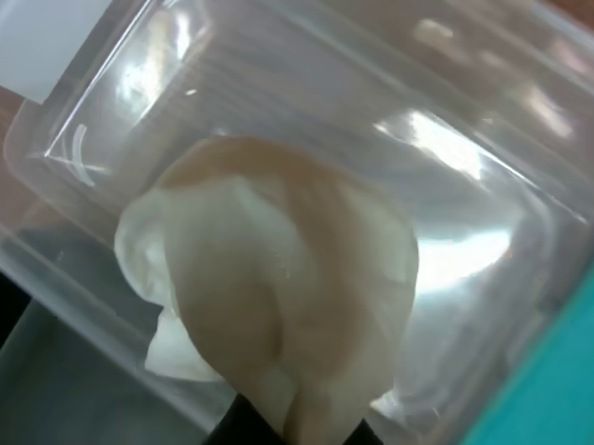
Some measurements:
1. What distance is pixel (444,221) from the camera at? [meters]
0.236 m.
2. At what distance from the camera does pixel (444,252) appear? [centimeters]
23.5 cm.
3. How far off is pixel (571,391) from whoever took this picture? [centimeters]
22.7 cm.
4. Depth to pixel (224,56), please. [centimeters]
24.7 cm.
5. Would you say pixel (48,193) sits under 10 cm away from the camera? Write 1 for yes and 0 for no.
0
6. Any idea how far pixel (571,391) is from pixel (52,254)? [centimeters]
32.0 cm.
